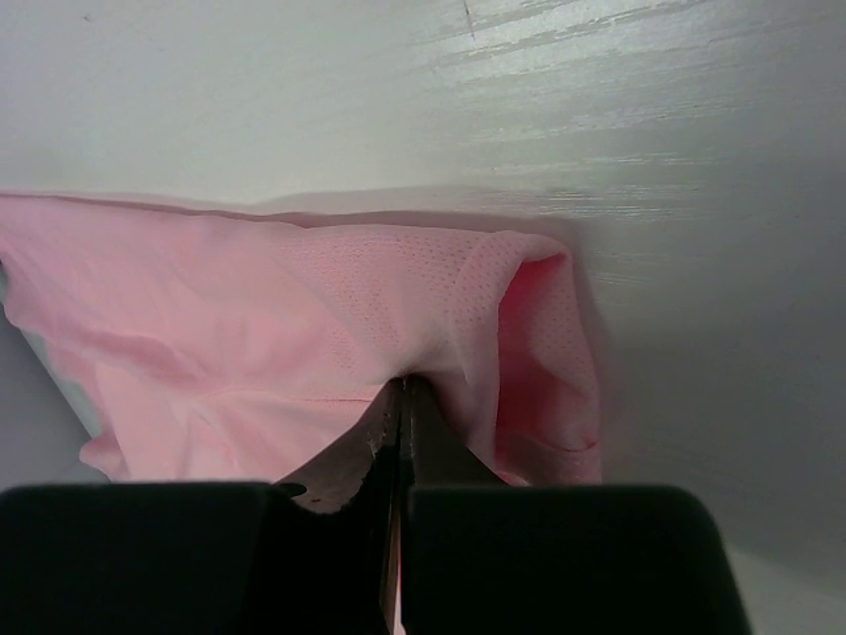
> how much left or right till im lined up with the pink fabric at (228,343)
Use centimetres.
Probably 7.6cm left.
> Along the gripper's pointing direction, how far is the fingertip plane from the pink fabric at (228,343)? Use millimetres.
That'd be 51mm.
